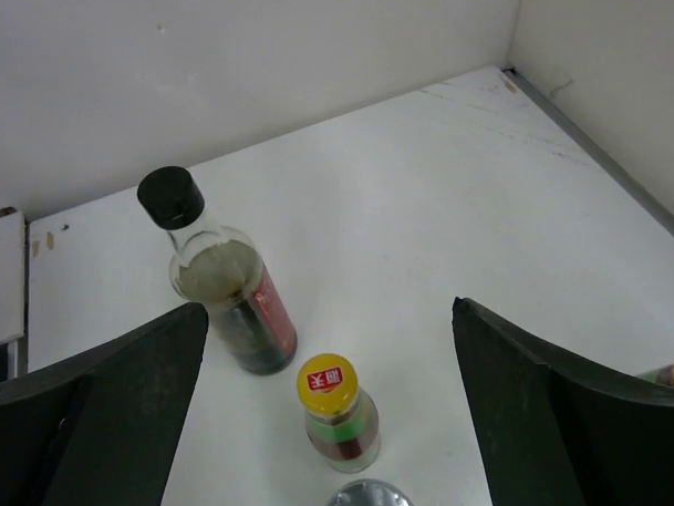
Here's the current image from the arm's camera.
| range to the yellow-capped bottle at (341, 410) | 9 inches |
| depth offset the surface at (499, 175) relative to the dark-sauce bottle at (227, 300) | 9 inches |
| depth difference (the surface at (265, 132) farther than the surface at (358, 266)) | 5 inches |
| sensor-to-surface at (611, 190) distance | 20 inches |
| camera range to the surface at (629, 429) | 2 inches |
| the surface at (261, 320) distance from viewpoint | 13 inches |
